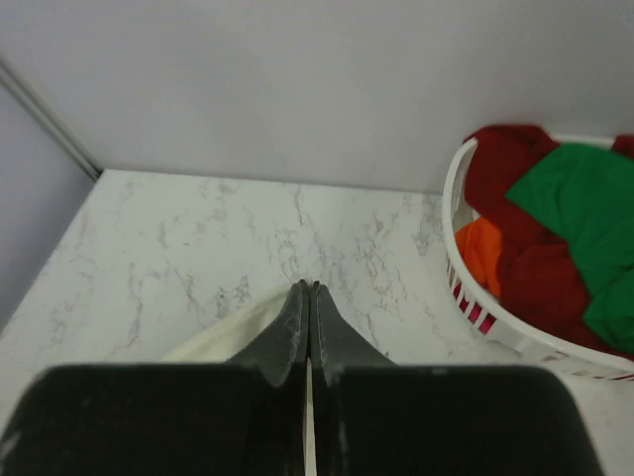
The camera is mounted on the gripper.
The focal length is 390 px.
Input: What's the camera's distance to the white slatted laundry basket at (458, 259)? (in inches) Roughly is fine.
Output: approximately 19 inches
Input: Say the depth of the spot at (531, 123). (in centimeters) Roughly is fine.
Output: approximately 55 centimeters
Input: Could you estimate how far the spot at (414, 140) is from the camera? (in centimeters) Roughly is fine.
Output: approximately 63 centimeters
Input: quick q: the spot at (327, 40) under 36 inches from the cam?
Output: yes
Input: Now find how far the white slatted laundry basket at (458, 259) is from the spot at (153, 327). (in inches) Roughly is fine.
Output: approximately 20 inches
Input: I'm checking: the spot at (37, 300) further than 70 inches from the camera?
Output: no
